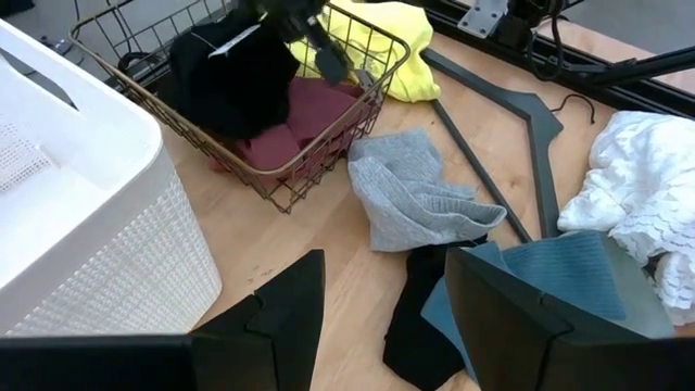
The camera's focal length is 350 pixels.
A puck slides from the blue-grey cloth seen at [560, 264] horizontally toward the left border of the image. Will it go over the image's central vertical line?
yes
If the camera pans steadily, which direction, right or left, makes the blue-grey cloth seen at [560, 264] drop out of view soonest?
left
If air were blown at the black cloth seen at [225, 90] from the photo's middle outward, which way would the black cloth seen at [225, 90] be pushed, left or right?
left
